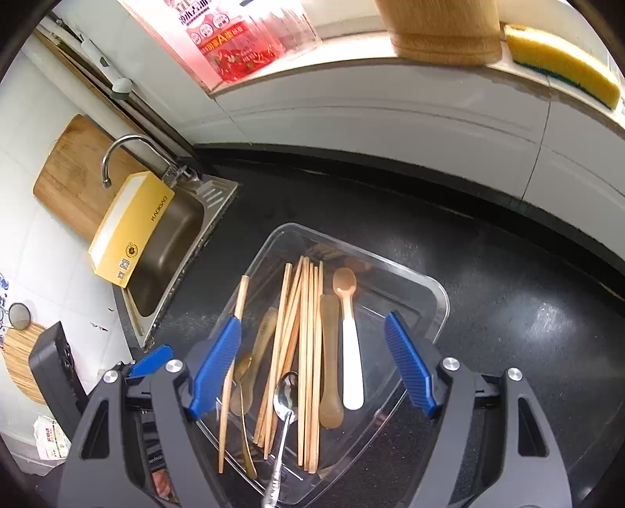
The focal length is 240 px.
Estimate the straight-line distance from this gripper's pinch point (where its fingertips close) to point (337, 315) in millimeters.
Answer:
118

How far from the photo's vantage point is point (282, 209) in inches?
14.26

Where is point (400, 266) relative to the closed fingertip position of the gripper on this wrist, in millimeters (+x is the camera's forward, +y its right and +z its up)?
(73, 75, 28)

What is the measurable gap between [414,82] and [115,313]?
812mm

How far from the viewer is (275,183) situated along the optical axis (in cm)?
39.7

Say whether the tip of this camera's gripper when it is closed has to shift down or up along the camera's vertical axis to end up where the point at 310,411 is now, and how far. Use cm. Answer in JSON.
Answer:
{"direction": "down", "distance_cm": 12.1}

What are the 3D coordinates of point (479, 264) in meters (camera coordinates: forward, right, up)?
(0.209, 0.174, -0.008)

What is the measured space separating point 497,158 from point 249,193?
386 mm

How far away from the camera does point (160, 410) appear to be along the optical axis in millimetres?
50

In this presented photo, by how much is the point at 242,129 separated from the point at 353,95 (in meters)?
0.261

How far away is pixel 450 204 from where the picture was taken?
0.787 ft

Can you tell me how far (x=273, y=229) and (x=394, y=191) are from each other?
0.181 metres

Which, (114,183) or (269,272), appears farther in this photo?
(114,183)

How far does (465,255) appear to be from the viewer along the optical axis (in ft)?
0.720

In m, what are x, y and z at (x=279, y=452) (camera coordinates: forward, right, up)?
(0.203, -0.038, -0.223)

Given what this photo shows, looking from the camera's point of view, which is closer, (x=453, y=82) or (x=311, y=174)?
(x=453, y=82)

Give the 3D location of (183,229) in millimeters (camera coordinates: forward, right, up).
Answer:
(476, -291, 61)

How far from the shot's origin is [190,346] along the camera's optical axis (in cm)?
32.7

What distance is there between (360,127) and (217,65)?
0.770 feet

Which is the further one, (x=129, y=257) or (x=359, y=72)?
(x=129, y=257)

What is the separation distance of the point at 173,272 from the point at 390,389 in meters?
0.433

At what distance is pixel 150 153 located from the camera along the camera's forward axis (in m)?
0.681

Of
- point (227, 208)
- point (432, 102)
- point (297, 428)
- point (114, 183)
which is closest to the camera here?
point (432, 102)

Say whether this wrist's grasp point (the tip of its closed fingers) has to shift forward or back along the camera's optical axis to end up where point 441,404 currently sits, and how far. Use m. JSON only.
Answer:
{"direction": "back", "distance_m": 0.071}

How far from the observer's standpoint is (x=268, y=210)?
373mm

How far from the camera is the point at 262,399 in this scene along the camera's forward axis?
23.9 cm

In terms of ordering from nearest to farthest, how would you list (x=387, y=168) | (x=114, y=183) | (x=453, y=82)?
(x=453, y=82) < (x=387, y=168) < (x=114, y=183)
